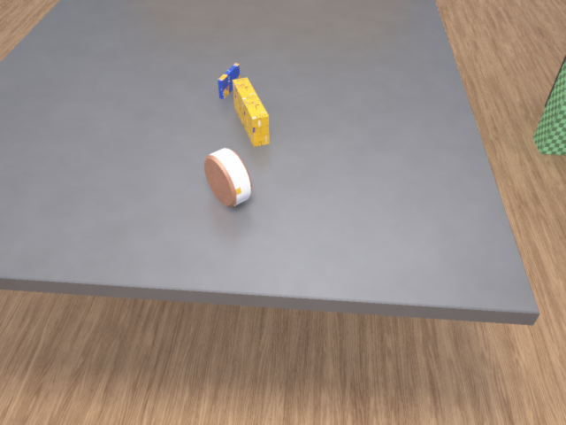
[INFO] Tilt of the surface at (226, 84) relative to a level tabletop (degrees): 90
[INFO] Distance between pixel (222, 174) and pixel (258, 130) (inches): 7
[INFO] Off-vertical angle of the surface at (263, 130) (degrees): 0
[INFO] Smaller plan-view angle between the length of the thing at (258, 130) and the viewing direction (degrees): 19
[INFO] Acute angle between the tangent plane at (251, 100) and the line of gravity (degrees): 90
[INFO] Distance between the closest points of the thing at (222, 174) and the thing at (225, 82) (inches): 10
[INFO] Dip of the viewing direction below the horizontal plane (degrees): 44
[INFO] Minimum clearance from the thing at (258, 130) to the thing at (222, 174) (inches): 4
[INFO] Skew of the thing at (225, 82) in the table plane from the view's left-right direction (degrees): 66
